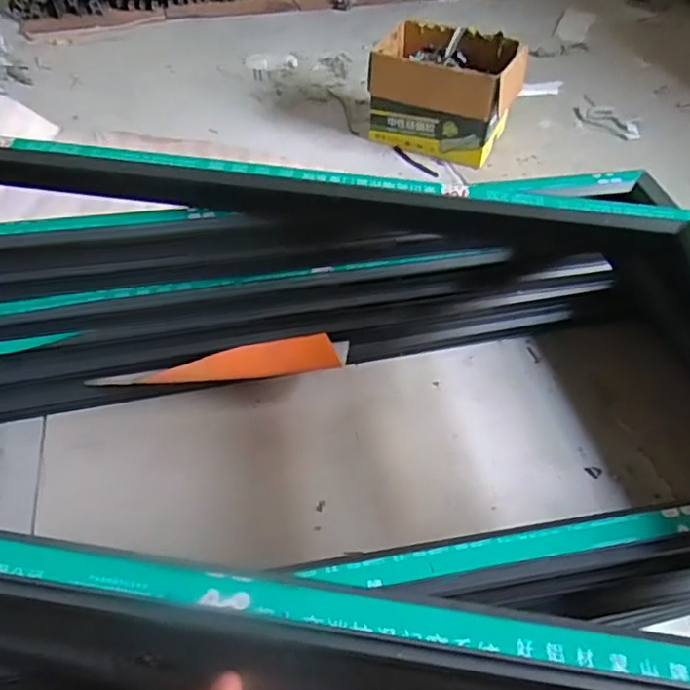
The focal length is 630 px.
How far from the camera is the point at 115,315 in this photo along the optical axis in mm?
935

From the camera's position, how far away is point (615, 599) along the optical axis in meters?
0.587

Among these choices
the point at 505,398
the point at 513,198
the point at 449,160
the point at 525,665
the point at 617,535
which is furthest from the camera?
the point at 449,160

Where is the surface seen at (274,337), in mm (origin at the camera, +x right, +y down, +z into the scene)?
(-116, -12, 1040)

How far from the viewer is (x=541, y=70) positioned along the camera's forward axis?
210.1 cm

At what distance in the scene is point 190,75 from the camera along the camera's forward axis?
1952 millimetres

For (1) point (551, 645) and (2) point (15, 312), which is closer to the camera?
(1) point (551, 645)

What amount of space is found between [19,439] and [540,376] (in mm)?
917

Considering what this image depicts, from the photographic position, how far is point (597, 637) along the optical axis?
39.6cm

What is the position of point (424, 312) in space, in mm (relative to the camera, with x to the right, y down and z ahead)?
(137, -56, 1089)

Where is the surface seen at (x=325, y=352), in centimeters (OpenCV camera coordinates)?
(-3.3, 1.2, 103.5)

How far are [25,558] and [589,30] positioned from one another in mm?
2602

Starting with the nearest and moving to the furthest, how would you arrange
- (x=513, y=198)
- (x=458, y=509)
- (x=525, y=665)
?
1. (x=525, y=665)
2. (x=513, y=198)
3. (x=458, y=509)

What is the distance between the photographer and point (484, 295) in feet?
3.544

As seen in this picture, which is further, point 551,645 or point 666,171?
point 666,171

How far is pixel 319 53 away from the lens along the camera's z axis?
6.903 feet

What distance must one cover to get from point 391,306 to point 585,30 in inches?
74.18

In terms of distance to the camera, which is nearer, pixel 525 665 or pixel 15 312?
pixel 525 665

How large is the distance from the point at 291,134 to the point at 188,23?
87.0 centimetres

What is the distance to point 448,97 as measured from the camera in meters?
1.552

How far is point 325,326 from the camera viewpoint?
1.051m

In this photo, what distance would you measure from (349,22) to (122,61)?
0.844 m

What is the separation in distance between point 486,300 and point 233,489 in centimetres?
52.8
